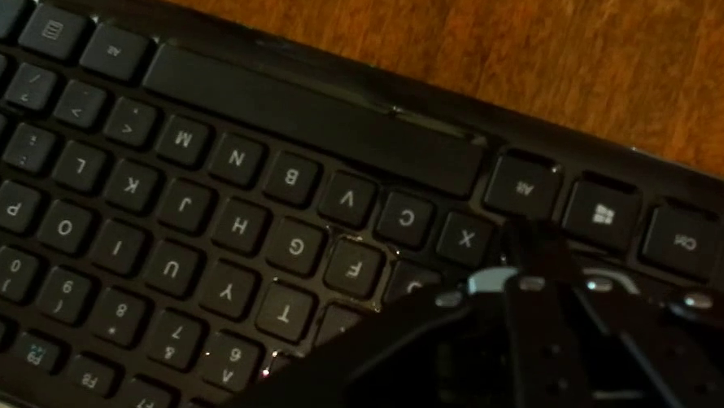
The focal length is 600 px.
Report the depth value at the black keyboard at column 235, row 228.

around 7.3 inches

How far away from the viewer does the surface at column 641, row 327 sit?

around 4.0 inches

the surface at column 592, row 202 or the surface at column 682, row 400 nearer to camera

the surface at column 682, row 400

